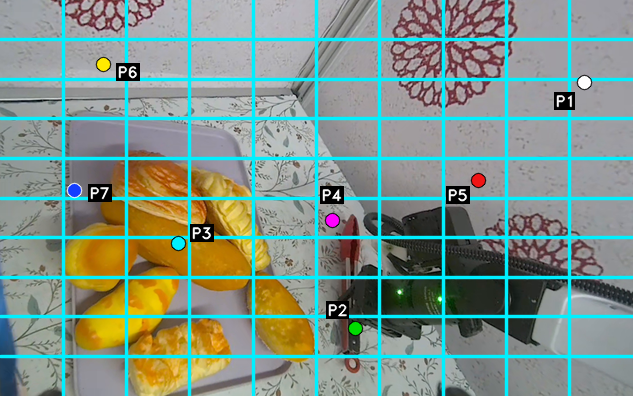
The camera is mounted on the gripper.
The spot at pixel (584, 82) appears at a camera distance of 58.0 centimeters.
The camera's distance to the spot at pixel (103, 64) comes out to 57.3 centimeters.
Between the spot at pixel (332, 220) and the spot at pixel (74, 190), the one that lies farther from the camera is the spot at pixel (332, 220).
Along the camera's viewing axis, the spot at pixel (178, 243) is 45.6 centimeters out.
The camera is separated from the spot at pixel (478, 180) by 70.2 centimeters.
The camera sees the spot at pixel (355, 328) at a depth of 59.0 centimeters.
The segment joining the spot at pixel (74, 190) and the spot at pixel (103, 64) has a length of 22.6 centimeters.
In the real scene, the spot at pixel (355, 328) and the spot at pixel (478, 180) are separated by 31.7 centimeters, point to point.
